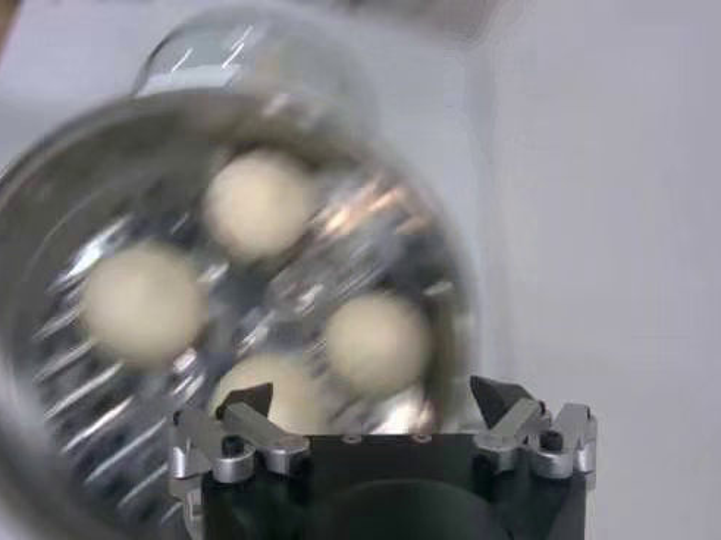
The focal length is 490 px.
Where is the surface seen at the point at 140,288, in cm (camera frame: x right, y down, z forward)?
(-13.0, 1.1, 28.3)

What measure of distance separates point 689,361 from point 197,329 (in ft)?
1.155

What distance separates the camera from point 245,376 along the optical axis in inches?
12.48

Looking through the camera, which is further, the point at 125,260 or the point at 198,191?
the point at 198,191

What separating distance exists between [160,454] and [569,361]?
1.221 ft

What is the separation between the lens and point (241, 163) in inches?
13.82

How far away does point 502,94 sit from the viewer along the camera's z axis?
67.9 centimetres

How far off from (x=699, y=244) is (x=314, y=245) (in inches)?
11.68

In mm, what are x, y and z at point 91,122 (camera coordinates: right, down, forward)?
(-162, -89, 289)

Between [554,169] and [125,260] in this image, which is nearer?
[125,260]

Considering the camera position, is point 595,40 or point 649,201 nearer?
point 649,201

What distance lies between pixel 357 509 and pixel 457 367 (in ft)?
0.643

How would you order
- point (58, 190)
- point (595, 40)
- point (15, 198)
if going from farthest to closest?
point (595, 40) → point (58, 190) → point (15, 198)

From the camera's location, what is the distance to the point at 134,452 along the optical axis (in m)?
0.290

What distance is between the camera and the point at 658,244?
0.409 meters

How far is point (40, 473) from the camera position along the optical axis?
0.266 meters

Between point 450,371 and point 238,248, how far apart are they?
0.173 m

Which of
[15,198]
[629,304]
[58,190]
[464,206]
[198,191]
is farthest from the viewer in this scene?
[464,206]

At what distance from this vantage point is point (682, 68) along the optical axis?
1.379ft

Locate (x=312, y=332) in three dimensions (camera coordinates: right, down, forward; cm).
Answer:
(-3.6, 4.6, 35.4)

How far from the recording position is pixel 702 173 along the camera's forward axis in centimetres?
38.3

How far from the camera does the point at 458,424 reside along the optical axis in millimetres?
292

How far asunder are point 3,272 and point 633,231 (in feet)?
1.584
